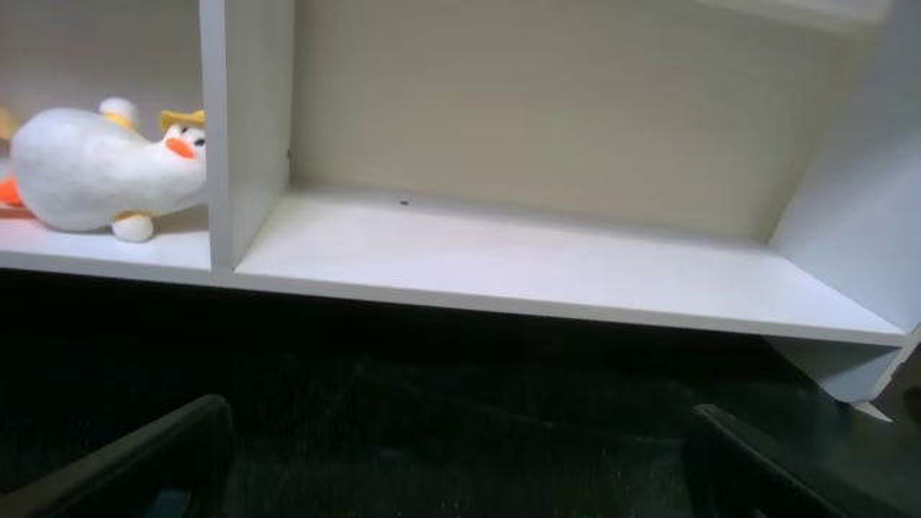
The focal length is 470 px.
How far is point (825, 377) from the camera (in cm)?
45.6
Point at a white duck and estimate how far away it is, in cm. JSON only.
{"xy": [101, 179], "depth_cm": 29.2}
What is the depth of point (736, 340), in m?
0.52
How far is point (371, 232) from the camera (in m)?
0.39
